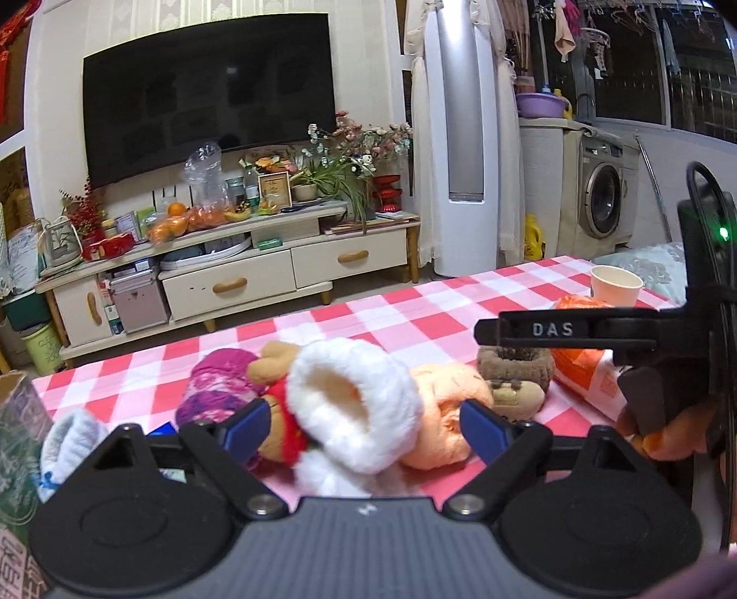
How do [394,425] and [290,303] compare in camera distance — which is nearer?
[394,425]

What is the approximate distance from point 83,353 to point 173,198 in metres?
0.778

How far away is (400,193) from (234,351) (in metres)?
1.479

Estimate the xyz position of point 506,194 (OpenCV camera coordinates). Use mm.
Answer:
(624, -578, 1365)

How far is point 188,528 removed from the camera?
0.052m

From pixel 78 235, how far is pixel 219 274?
70.4cm

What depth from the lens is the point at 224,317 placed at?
137.2cm

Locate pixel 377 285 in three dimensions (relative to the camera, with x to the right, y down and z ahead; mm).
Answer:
(50, -174, 1554)

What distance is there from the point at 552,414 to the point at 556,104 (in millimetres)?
1931

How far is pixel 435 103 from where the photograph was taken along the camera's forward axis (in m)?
1.209

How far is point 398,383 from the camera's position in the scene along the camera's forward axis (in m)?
0.171

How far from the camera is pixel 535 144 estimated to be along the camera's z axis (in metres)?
1.560

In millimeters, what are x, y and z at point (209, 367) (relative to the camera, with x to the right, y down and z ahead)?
(-127, 35, 257)

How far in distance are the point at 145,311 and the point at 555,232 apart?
202.4 centimetres

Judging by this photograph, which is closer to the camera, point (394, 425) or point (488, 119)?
point (394, 425)

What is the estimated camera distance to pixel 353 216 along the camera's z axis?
55.43 inches

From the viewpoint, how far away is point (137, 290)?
1.086 metres

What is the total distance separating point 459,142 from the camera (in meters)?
1.274

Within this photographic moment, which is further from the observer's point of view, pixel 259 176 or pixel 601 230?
pixel 601 230

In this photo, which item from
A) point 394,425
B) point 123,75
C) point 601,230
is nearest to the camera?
point 394,425

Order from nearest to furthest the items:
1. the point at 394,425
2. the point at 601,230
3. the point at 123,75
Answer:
the point at 394,425 < the point at 123,75 < the point at 601,230

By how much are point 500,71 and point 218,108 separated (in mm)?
1222

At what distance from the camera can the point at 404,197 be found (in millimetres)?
1662
